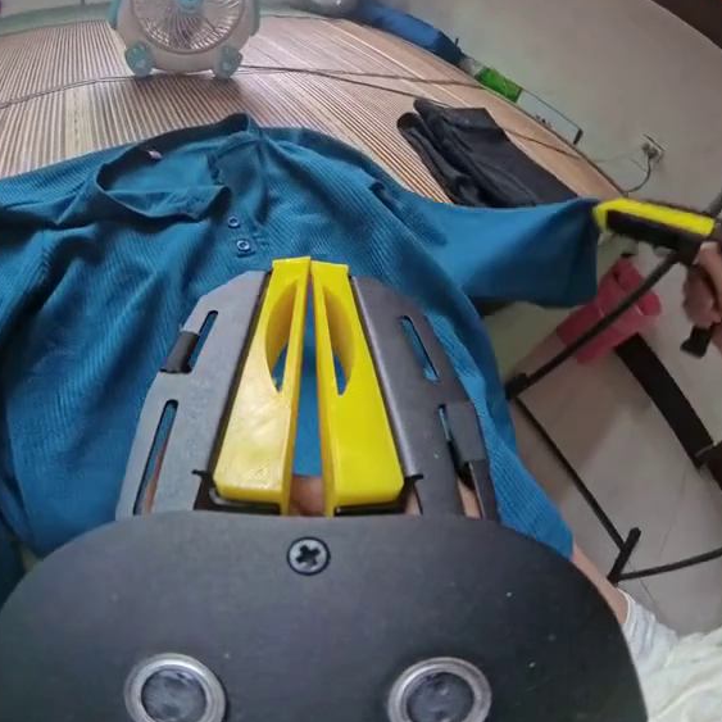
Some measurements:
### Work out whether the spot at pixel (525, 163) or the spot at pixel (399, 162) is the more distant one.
the spot at pixel (525, 163)

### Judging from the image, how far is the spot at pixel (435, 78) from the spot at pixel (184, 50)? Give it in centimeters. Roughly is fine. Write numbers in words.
eighty-four centimetres

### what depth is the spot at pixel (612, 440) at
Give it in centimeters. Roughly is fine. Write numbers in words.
one hundred nineteen centimetres

